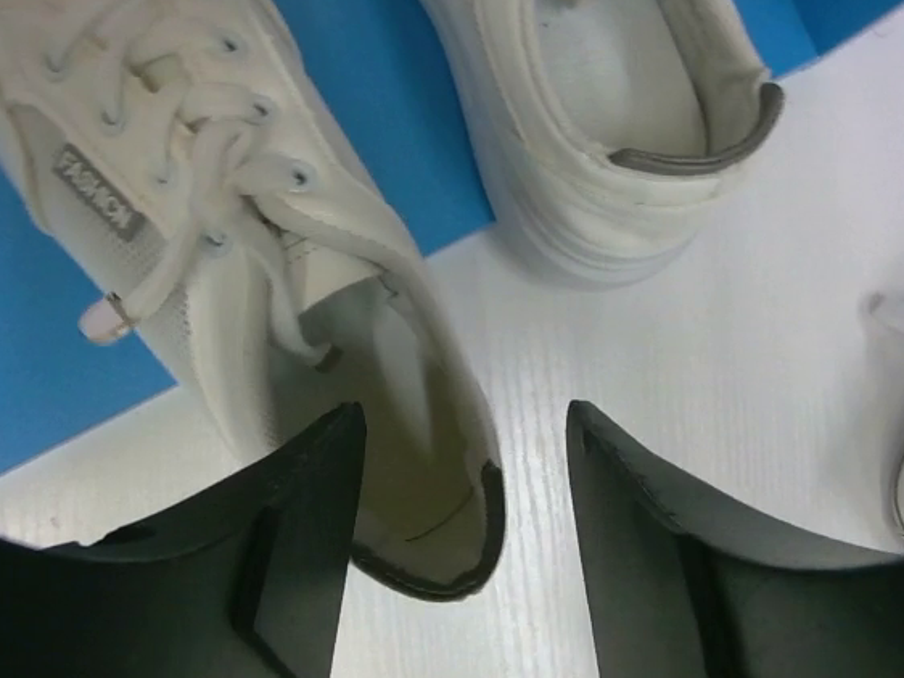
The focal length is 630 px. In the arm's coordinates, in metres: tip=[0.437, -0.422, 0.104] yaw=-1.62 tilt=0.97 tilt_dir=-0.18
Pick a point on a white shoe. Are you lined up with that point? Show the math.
White shoe: at (620, 100)
Spot straight below the gripper: (426, 406)
Offset right in the picture ≈ 0.053 m
Offset up in the picture ≈ 0.094 m
Picture right, in the arm's axes = (cos(yaw), sin(yaw)) = (cos(-1.62), sin(-1.62)) = (-0.049, -0.999)
Picture up, in the arm's axes = (-sin(yaw), cos(yaw)) = (0.999, -0.049)
Move = offset right × picture right + offset up × picture up = 0.053 × (-0.049, -0.999) + 0.094 × (0.999, -0.049) = (0.091, -0.058) m
New position = tip + move = (0.437, -0.422) + (0.091, -0.058) = (0.528, -0.480) m
Distance to move = √(0.091² + (-0.058)²) = 0.108 m
Lined up (within 0.02 m)? 0.108 ≥ 0.02, so no
